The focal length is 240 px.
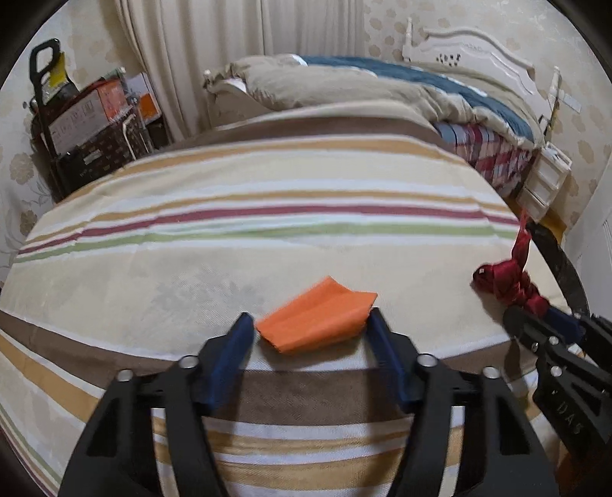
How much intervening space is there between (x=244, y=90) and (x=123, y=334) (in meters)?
0.735

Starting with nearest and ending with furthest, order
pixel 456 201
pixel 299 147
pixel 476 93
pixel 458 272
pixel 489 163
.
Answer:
pixel 458 272
pixel 456 201
pixel 299 147
pixel 489 163
pixel 476 93

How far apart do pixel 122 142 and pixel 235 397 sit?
1.051 metres

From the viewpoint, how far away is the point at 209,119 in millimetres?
1453

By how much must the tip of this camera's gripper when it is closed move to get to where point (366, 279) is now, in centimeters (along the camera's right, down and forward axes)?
(3.6, -2.1, 1.0)

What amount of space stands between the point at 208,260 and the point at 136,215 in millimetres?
119

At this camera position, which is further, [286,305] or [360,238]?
[360,238]

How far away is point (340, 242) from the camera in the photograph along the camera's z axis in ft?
0.523

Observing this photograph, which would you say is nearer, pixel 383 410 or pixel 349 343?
pixel 383 410

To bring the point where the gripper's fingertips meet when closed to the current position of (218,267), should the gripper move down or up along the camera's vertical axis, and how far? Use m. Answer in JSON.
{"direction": "up", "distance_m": 0.028}

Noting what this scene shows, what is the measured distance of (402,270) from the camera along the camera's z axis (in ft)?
0.471

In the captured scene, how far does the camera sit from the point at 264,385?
0.103 metres

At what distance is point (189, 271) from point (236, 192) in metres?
0.089

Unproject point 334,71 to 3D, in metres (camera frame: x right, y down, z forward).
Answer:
(0.064, -0.433, 0.418)

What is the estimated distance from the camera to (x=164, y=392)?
0.198ft

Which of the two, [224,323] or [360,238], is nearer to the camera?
[224,323]

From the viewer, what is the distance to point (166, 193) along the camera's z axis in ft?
0.677

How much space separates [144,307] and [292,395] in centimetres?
11.1

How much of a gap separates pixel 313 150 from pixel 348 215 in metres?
0.106

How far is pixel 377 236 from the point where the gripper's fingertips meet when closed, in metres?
0.077

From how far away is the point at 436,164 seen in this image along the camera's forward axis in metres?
0.227

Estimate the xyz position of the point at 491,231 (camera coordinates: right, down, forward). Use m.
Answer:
(0.166, -0.023, 0.163)

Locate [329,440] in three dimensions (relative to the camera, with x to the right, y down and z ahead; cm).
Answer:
(1.0, 8.6, 8.5)

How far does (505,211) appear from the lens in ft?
0.606

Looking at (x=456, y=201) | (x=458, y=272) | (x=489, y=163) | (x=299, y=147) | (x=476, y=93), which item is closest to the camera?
(x=458, y=272)

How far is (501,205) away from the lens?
0.625ft

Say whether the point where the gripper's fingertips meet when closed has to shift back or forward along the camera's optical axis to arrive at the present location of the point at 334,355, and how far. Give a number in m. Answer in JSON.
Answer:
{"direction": "back", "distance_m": 0.019}
